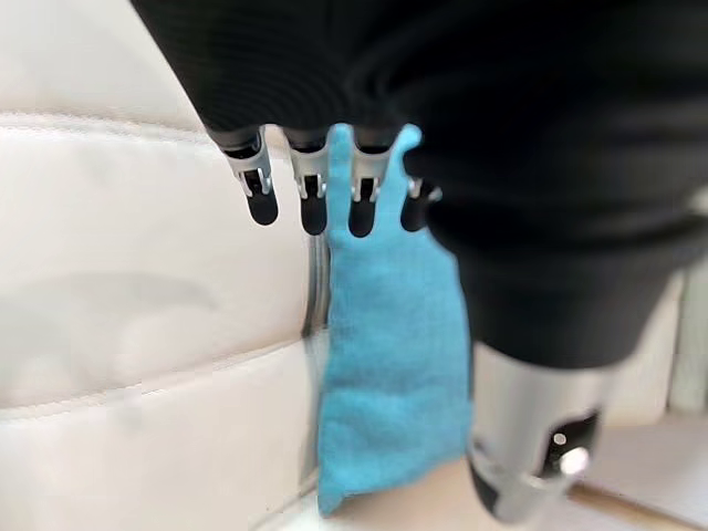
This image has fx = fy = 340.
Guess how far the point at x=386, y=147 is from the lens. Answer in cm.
It's 11.1 cm away.
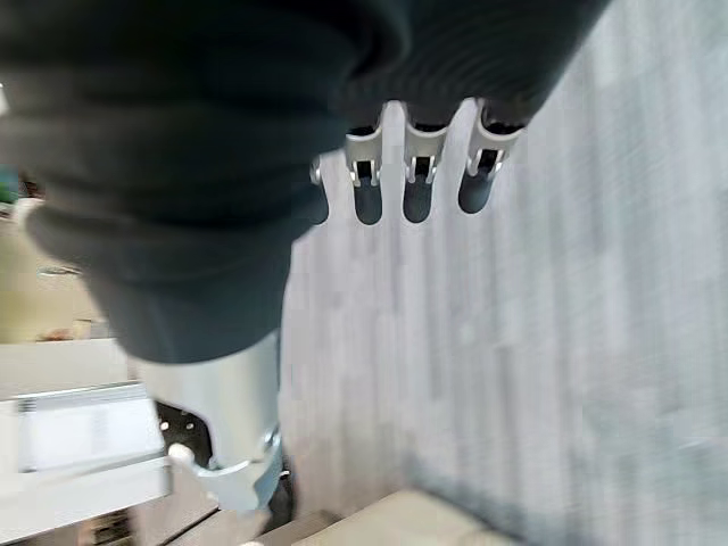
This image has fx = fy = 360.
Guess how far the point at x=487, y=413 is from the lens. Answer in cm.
It's 78.4 cm away.
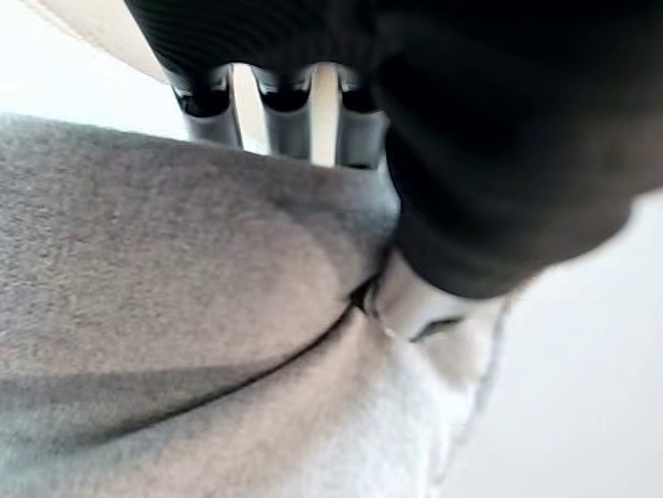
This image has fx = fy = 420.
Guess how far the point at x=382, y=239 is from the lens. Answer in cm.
It's 9.9 cm away.
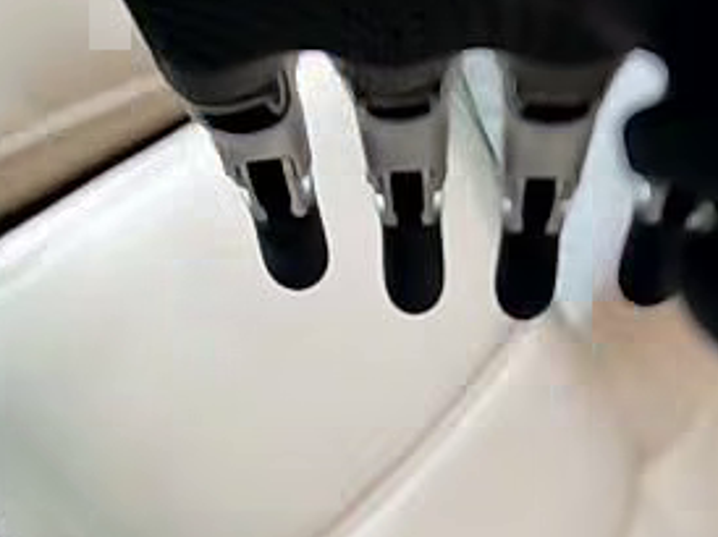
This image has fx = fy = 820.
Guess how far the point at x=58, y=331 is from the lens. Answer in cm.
It's 41.8 cm away.
